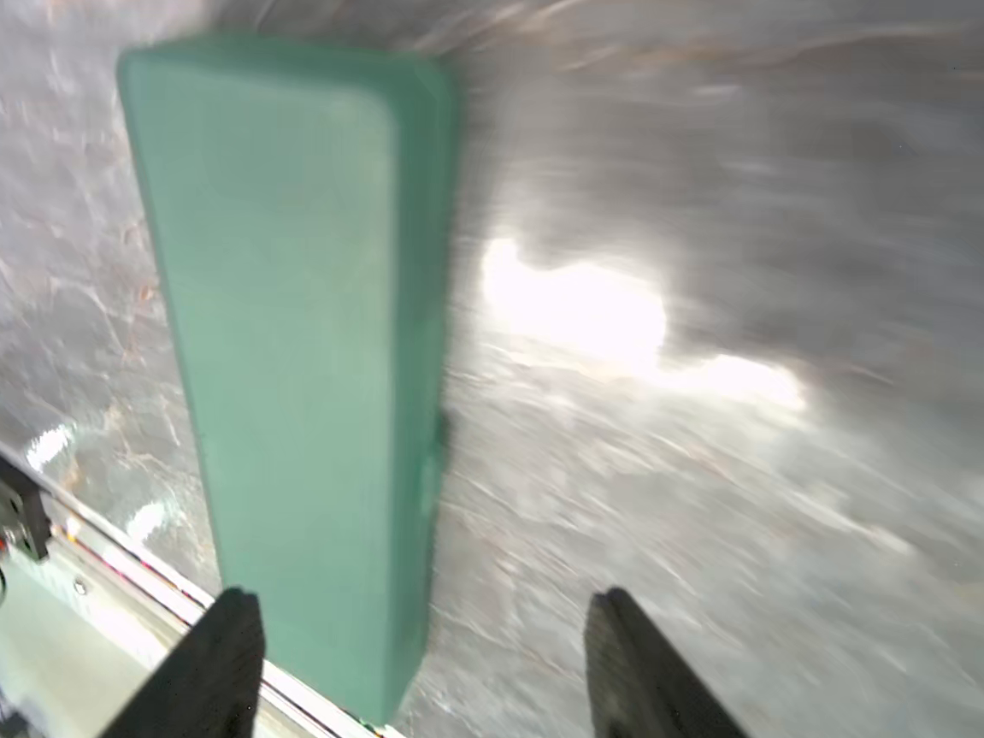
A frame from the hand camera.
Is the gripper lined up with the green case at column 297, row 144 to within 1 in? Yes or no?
No
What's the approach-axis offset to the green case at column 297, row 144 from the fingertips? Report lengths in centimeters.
Approx. 4.3 cm
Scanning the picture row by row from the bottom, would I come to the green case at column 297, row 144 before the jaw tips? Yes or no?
No
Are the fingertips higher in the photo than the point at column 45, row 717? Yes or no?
Yes
